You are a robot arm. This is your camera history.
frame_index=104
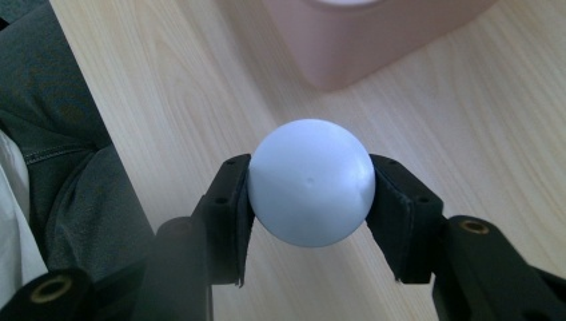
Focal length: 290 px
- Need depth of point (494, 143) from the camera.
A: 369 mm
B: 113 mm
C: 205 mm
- C
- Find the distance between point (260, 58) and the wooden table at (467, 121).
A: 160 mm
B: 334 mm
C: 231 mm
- A
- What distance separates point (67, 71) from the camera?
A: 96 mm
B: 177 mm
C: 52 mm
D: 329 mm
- D
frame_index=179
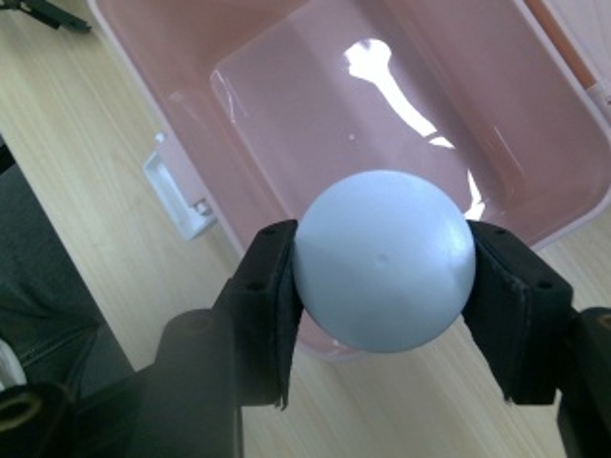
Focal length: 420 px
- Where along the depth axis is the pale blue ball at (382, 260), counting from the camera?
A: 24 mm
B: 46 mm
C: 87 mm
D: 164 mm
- C
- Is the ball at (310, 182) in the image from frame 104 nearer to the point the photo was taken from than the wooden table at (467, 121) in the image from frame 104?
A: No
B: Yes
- B
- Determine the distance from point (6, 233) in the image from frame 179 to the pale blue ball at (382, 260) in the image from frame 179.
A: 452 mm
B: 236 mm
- A
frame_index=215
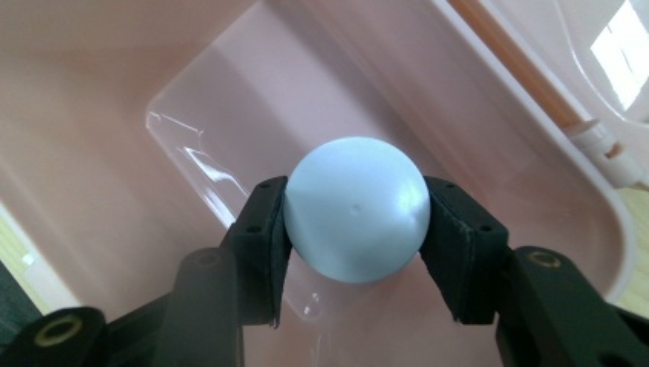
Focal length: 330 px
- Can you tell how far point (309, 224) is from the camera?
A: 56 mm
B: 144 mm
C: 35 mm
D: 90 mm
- D
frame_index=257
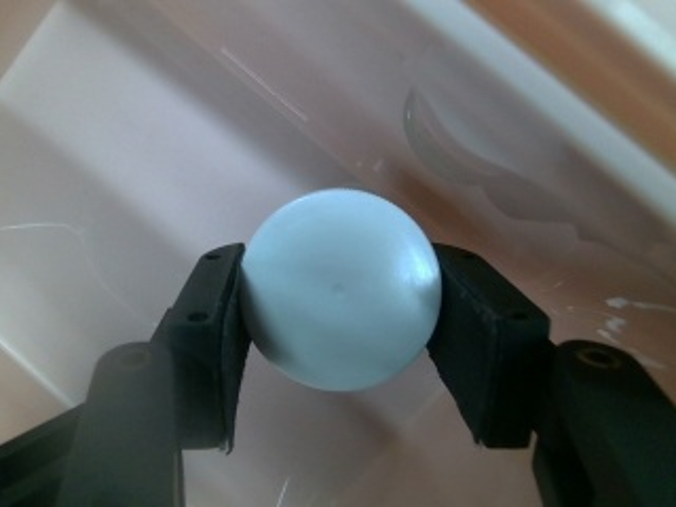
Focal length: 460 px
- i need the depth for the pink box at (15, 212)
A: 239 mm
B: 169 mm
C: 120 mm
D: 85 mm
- B
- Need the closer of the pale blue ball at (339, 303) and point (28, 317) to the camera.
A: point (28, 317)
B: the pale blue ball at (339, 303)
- B
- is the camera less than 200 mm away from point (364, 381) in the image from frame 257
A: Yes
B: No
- A
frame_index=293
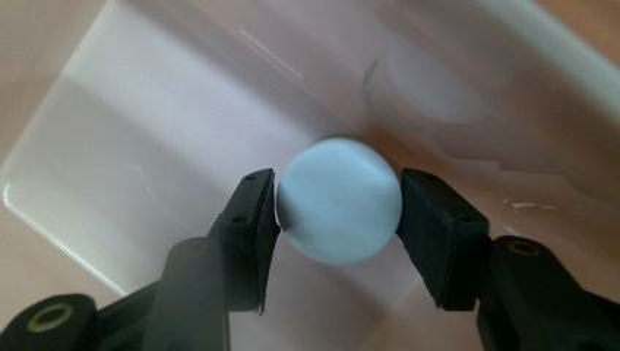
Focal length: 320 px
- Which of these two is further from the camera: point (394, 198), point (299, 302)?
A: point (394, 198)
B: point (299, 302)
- B
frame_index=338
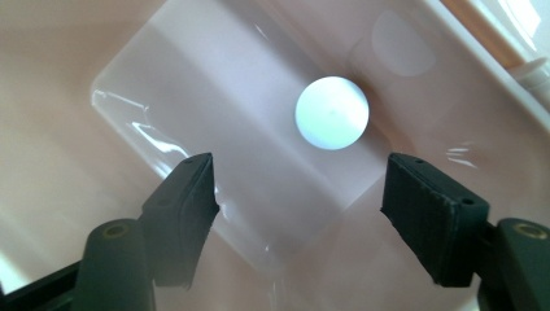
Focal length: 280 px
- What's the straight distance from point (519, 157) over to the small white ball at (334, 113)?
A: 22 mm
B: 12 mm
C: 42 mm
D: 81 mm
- D
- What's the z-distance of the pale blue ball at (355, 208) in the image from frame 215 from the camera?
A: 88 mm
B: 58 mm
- A
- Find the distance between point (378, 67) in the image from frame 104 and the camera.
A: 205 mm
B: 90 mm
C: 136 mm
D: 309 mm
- A
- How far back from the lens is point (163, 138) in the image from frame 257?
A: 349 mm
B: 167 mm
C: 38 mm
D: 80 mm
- B
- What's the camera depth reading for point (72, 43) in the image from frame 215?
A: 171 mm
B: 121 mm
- A
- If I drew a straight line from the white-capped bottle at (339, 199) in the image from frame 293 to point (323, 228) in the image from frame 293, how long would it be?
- 10 mm
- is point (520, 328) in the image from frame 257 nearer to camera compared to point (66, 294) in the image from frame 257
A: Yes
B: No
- A
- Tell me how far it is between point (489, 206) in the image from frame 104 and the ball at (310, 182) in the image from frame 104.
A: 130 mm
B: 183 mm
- B
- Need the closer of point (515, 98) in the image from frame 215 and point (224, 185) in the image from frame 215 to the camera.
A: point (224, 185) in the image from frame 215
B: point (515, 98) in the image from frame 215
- B
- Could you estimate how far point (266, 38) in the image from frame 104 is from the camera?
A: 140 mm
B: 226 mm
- B
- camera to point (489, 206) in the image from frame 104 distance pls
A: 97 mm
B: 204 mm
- B
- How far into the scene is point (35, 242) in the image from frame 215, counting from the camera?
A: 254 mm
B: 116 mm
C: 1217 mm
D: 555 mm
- B
